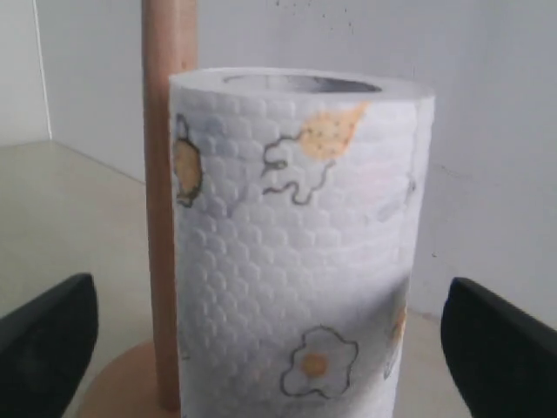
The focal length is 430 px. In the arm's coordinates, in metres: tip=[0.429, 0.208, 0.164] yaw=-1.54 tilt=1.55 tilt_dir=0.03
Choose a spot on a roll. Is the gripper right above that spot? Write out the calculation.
Roll: at (295, 244)
Going straight down, the gripper lands at: (274, 303)
Offset right in the image ≈ 0.004 m
Offset up in the image ≈ -0.008 m, after correcting for the viewing angle (in raw pixels, the point is above the landing spot)
Image right, in the arm's axes = (cos(yaw), sin(yaw)) = (cos(-1.54), sin(-1.54)) = (0.031, -1.000)
Image up, in the arm's axes = (-sin(yaw), cos(yaw)) = (1.000, 0.031)
Move = offset right × image right + offset up × image up = 0.004 × (0.031, -1.000) + (-0.008) × (1.000, 0.031) = (-0.008, -0.004) m
Target = tip + move = (0.429, 0.208) + (-0.008, -0.004) = (0.421, 0.204) m
Length of the move = √((-0.008)² + (-0.004)²) = 0.009 m
Lined up (within 0.02 m)? 0.009 < 0.02, so yes
